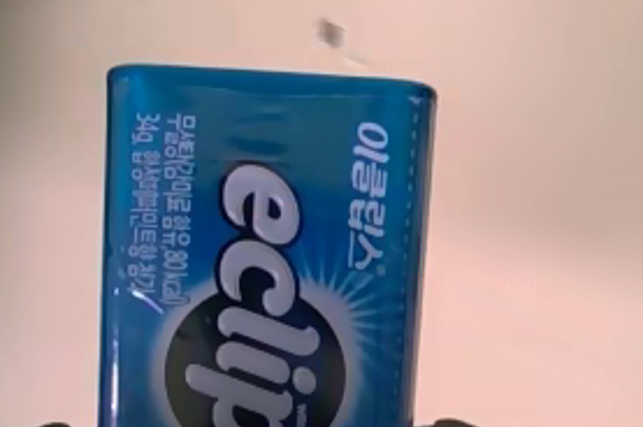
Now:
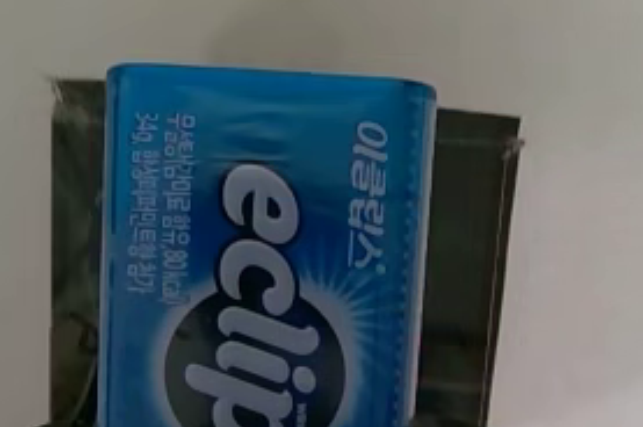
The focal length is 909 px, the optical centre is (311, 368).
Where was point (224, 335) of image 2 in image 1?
moved
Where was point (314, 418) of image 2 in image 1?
moved
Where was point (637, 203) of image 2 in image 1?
out of view
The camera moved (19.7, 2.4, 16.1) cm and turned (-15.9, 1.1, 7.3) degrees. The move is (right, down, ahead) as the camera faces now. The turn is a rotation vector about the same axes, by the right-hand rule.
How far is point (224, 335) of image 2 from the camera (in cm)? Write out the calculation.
Same point in image 1: it moved, so can't triangulate
Depth ≈ 10.8 cm
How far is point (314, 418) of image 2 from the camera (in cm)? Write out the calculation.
Same point in image 1: it moved, so can't triangulate
Depth ≈ 11.0 cm
